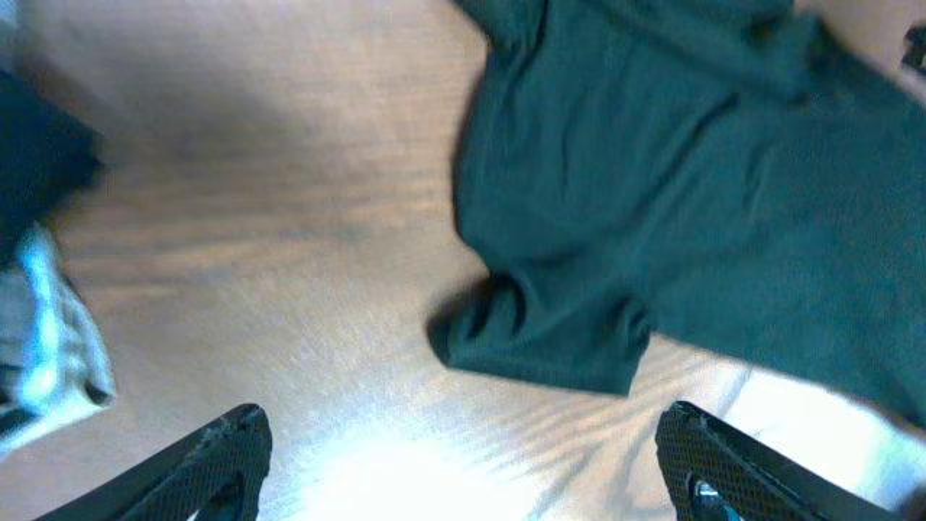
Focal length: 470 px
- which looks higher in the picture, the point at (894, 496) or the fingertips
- the fingertips
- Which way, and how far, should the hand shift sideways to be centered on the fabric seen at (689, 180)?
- right: 0.190 m
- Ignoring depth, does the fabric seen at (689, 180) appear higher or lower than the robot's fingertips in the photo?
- higher
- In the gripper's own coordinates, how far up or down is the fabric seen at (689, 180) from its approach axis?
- down: 0.042 m
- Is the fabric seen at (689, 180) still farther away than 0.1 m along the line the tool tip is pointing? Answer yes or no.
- yes
